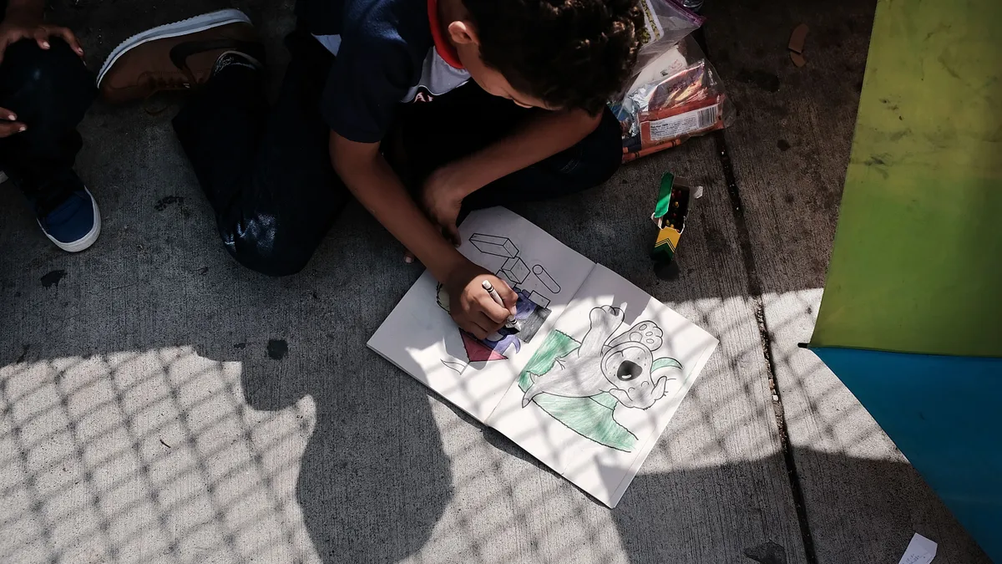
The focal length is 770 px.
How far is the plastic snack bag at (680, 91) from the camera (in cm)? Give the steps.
Endpoints: (615, 116), (720, 79)
Actual size ≈ 24.6 cm
Apparent size = √((720 − 615)² + (116 − 79)²) = 111 px
Depth = focal length × actual size / apparent size = 770 × 24.6 / 111 = 170.6 cm
